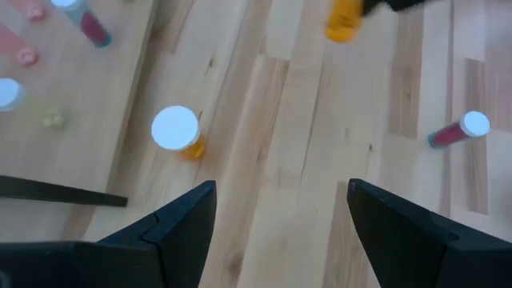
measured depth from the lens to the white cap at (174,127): 25.0 cm
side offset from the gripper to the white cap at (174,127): Left: 9.2 cm
